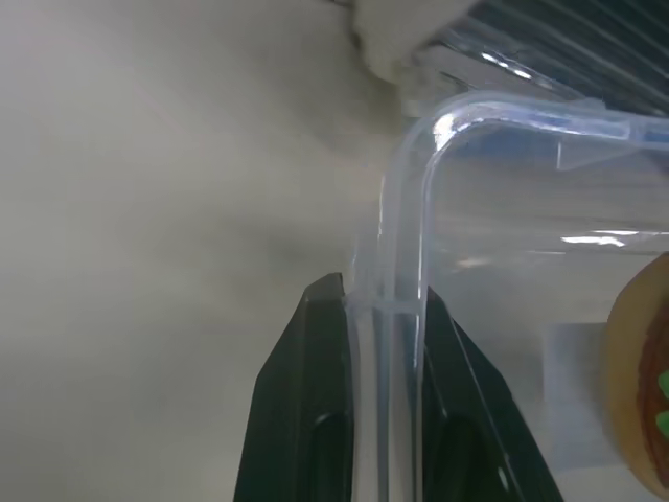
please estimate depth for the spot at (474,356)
Approximately 69 mm.
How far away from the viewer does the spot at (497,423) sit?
Around 60 mm.
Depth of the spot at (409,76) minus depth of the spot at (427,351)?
The spot at (409,76) is 93 mm farther back.
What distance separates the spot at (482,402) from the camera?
Around 62 mm.
